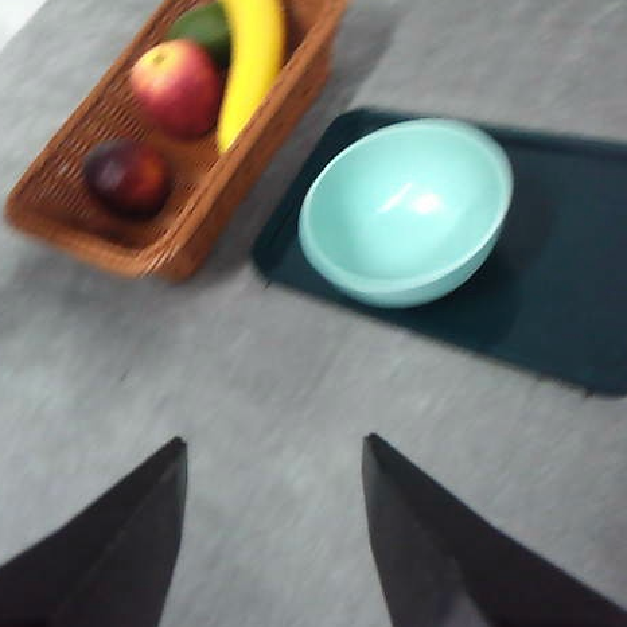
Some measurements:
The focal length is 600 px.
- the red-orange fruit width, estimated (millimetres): 73
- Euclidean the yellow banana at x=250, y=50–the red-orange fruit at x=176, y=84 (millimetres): 64
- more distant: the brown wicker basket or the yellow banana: yellow banana
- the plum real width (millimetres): 68
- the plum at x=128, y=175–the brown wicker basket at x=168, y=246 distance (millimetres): 96
